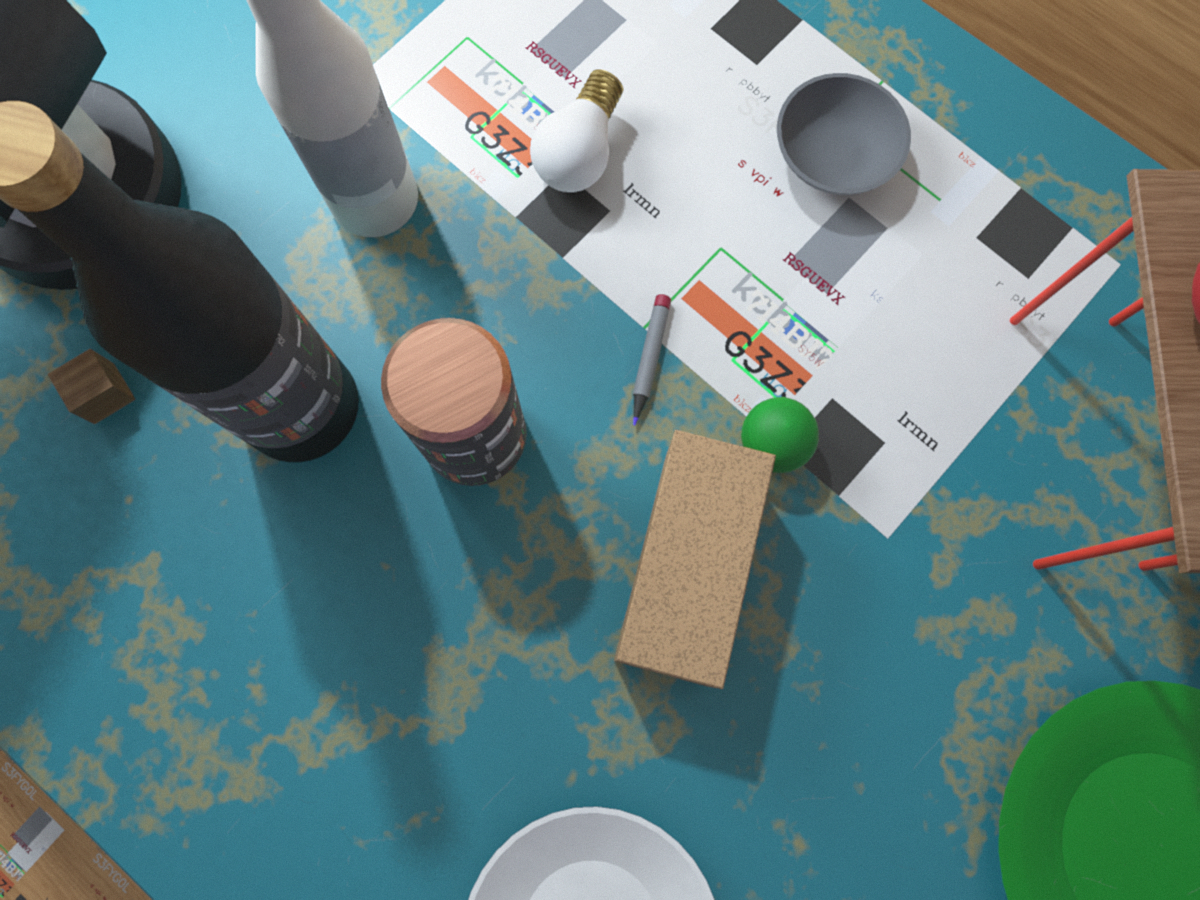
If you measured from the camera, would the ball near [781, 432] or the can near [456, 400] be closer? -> The can
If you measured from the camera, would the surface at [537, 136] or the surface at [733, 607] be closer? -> The surface at [733, 607]
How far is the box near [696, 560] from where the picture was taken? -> Around 49.9 centimeters
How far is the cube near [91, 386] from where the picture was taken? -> Around 55.7 centimeters
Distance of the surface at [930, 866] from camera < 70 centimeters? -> Yep
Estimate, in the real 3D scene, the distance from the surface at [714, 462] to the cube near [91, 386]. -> Around 37.7 centimeters
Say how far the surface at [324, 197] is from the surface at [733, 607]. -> Around 35.5 centimeters
